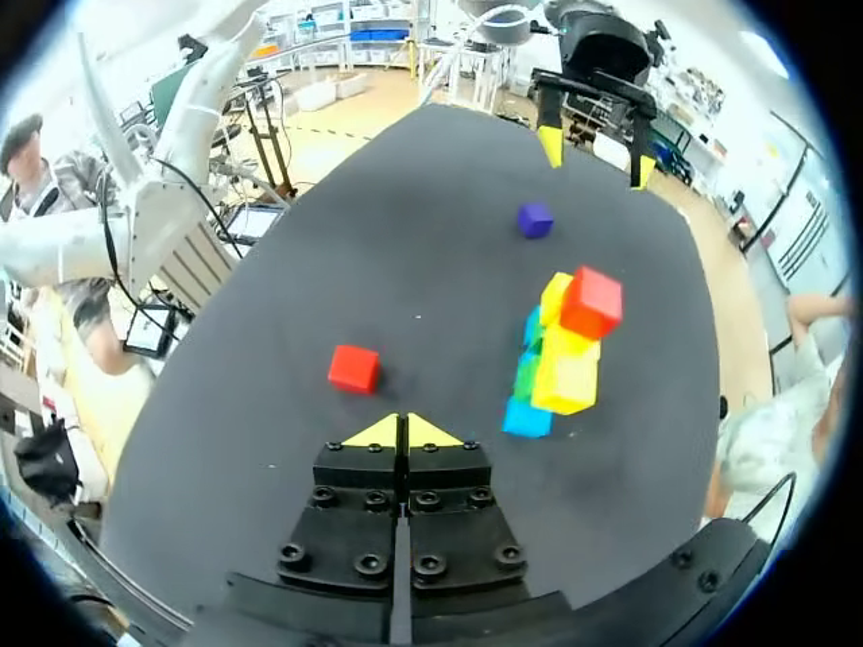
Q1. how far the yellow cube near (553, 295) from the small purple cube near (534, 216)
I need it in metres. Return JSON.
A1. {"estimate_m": 0.16}

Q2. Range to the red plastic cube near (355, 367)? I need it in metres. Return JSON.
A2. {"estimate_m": 0.20}

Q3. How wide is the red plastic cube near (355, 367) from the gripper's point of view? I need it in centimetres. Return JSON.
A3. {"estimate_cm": 3}

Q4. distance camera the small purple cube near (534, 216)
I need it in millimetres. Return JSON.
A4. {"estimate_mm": 298}

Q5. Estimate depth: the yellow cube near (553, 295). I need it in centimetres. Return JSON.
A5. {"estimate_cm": 18}

